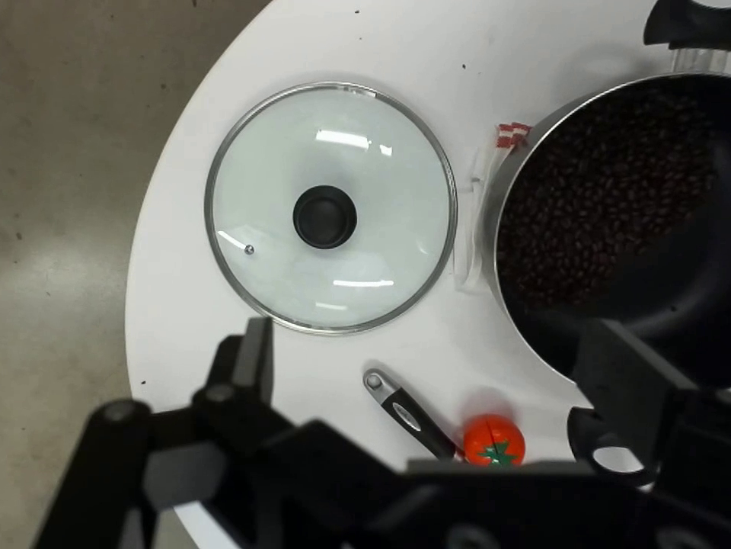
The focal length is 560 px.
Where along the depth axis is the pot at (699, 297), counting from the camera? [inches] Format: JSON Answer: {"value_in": 20.3}
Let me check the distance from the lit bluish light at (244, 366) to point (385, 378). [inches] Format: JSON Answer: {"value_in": null}
